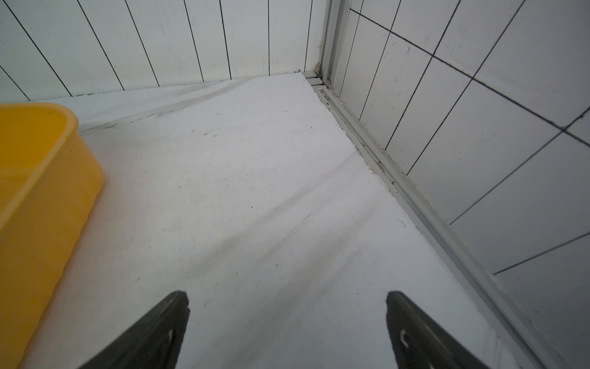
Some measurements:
the depth at pixel (x=490, y=247)? [cm]
Answer: 20.6 centimeters
From where the camera stands, is pixel (x=284, y=294) or pixel (x=452, y=341) closer?
Answer: pixel (x=452, y=341)
How far is pixel (x=524, y=138) away from pixel (x=490, y=247)? [cm]
Answer: 10.5 centimeters
Pick the farther one: pixel (x=341, y=351) or pixel (x=524, y=138).
Answer: pixel (x=524, y=138)
For this image, determine the depth of pixel (x=414, y=197). [cm]
Answer: 23.4 centimeters
What's the spatial distance between pixel (x=284, y=294) and pixel (x=341, y=351)? [cm]
Answer: 5.3 centimeters
